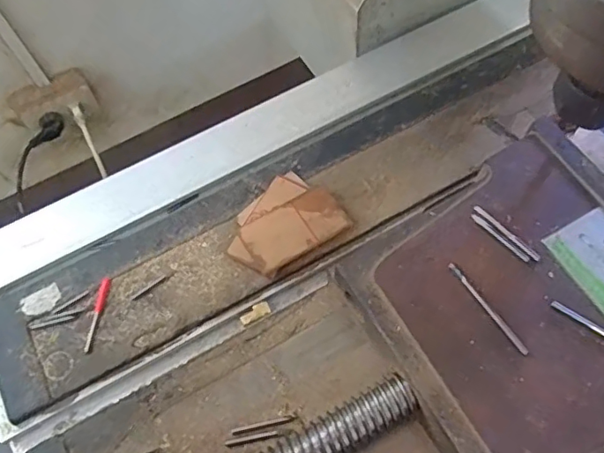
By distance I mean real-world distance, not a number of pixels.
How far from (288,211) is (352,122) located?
9.3 centimetres

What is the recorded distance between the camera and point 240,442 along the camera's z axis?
0.869 feet

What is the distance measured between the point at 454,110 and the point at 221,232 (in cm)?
19.5

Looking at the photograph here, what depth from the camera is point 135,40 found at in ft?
3.403

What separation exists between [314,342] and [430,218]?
0.280ft

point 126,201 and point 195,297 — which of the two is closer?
point 195,297

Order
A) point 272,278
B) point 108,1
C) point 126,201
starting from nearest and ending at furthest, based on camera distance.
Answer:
1. point 272,278
2. point 126,201
3. point 108,1

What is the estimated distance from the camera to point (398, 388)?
0.820 feet

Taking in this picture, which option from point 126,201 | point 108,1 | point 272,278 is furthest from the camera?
point 108,1

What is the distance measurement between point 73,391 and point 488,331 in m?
0.251

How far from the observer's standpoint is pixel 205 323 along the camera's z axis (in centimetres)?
36.5

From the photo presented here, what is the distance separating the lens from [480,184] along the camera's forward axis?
276mm

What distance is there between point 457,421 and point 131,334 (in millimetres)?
214

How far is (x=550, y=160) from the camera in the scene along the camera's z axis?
277 millimetres

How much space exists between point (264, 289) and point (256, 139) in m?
0.124

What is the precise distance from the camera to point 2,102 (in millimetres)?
952

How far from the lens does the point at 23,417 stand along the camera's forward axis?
1.122 feet

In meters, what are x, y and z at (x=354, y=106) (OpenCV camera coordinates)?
(0.041, -0.094, 0.437)

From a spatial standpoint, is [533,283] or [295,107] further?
[295,107]

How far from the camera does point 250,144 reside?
428 mm

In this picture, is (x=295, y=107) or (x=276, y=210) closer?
(x=276, y=210)

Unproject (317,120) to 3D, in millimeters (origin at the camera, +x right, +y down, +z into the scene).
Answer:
(12, -82, 435)

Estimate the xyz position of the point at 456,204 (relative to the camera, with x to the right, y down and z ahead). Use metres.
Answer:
(0.075, -0.011, 0.273)
